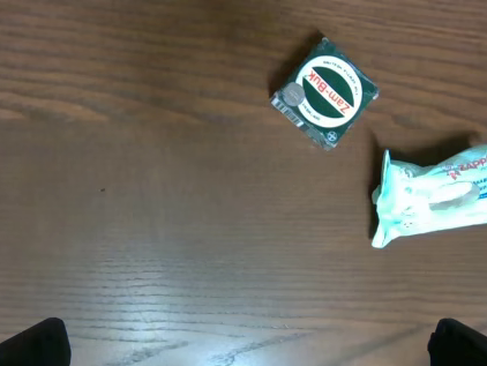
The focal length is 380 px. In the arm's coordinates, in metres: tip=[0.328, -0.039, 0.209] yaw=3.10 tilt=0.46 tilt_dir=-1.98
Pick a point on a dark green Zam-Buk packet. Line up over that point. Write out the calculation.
Dark green Zam-Buk packet: at (324, 92)
Going straight down, the gripper lands at: (198, 241)
Offset right in the picture ≈ 0.097 m
Offset up in the picture ≈ 0.121 m
Picture right, in the arm's axes = (cos(yaw), sin(yaw)) = (cos(3.10), sin(3.10)) = (-0.999, 0.042)
Picture up, in the arm's axes = (-sin(yaw), cos(yaw)) = (-0.042, -0.999)
Move = offset right · picture right + offset up · picture up = 0.097 · (-0.999, 0.042) + 0.121 · (-0.042, -0.999) = (-0.102, -0.117) m
Goal = tip + move = (0.328, -0.039) + (-0.102, -0.117) = (0.226, -0.156) m
Length of the move = √((-0.102)² + (-0.117)²) = 0.155 m
Lined up already (within 0.02 m)? 0.155 ≥ 0.02, so no
